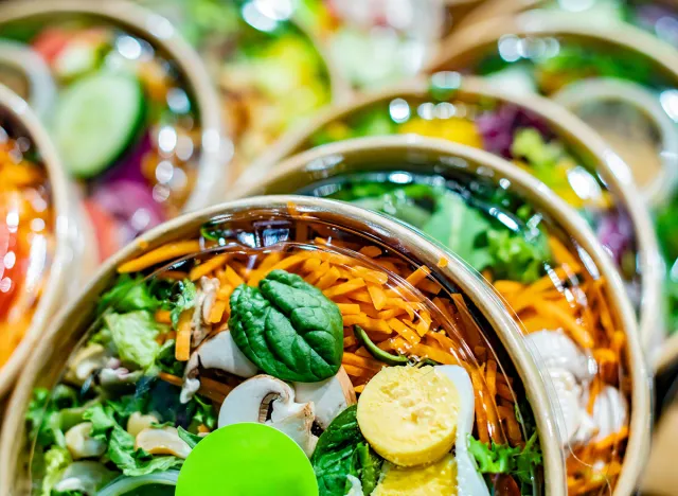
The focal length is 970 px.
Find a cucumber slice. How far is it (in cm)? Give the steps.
Location: (96, 121)
Edge pixels: (69, 171), (125, 73)
Apparent size = √((125 − 69)² + (171 − 73)²) = 113 px
Actual size ≈ 4.7 cm
Depth = focal length × actual size / apparent size = 970 × 4.7 / 113 = 40.3 cm
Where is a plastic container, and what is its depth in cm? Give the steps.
Location: (516, 143)
Edge pixels: (332, 108), (653, 229)
Apparent size = √((653 − 332)² + (229 − 108)²) = 343 px
Actual size ≈ 12.5 cm
Depth = focal length × actual size / apparent size = 970 × 12.5 / 343 = 35.3 cm
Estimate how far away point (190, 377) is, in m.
0.269
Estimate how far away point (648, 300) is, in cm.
32.6
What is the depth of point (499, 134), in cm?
35.9
